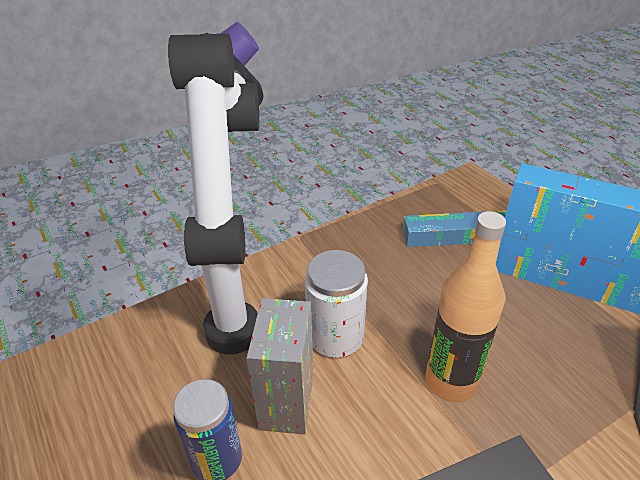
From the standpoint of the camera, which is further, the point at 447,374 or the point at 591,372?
the point at 591,372

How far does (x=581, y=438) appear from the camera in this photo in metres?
0.720

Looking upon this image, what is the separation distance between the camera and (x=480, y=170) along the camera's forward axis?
47.00 inches

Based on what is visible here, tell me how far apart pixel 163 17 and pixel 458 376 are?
2.594m

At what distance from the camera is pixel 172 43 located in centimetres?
65.4

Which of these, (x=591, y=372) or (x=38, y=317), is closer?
(x=591, y=372)

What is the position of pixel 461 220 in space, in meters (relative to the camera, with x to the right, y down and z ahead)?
(0.263, -0.036, 1.005)

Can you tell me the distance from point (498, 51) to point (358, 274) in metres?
3.601

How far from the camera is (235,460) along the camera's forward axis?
674 millimetres

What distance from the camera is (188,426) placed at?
1.950 ft

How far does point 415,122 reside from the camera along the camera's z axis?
313.8cm

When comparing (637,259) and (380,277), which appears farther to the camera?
(380,277)

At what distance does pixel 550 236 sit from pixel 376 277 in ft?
0.956

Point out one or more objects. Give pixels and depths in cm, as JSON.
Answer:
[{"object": "box", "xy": [282, 365], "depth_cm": 62.9}]

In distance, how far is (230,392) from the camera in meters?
0.780

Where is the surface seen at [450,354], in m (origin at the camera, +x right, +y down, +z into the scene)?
(0.169, 0.148, 0.701)

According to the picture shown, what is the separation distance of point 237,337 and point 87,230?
6.202 feet

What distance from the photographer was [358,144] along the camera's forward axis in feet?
9.731
